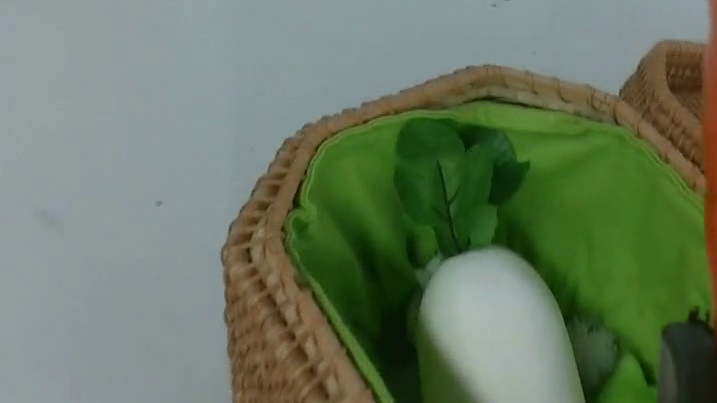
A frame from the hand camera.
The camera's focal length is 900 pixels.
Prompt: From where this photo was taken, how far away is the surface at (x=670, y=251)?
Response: 339mm

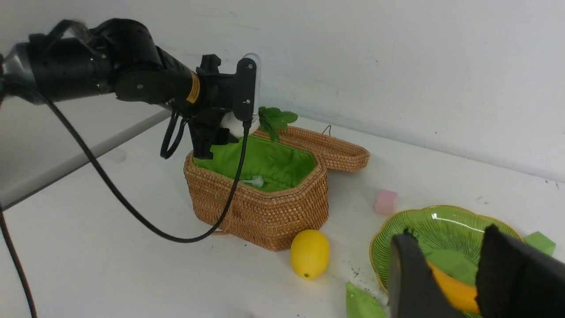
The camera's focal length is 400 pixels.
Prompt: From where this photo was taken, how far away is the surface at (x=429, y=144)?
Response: 951mm

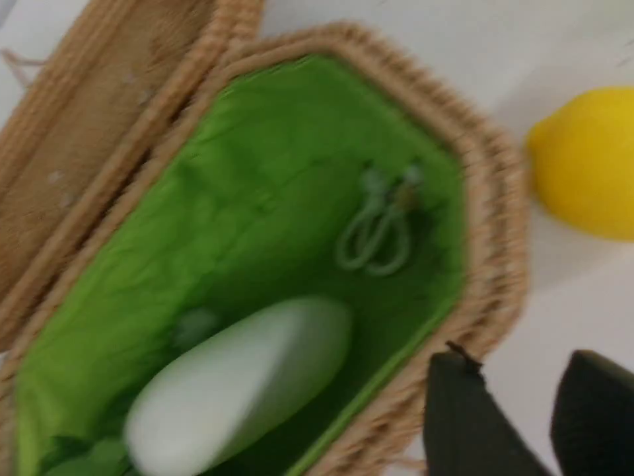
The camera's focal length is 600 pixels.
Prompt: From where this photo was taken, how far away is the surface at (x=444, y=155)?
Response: 214mm

